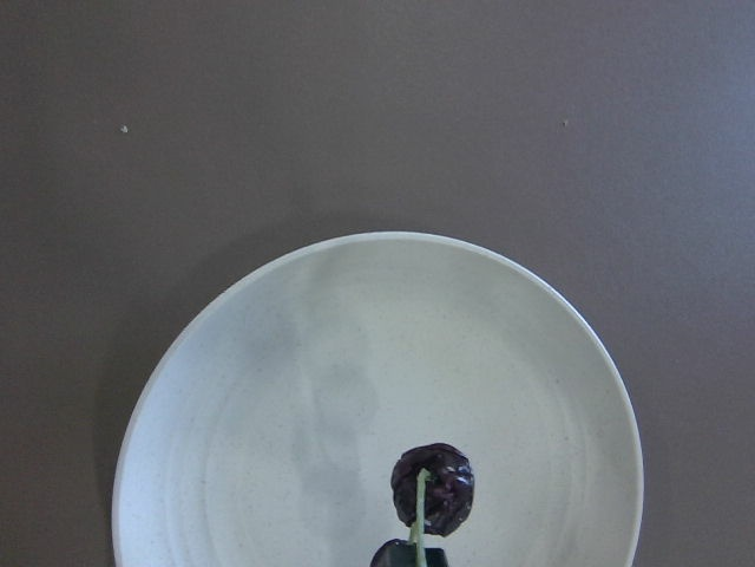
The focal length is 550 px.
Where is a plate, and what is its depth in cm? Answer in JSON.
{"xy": [362, 349], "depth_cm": 22.4}
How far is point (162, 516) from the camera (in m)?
0.201
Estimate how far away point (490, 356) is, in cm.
23.1
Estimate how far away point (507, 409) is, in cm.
23.1
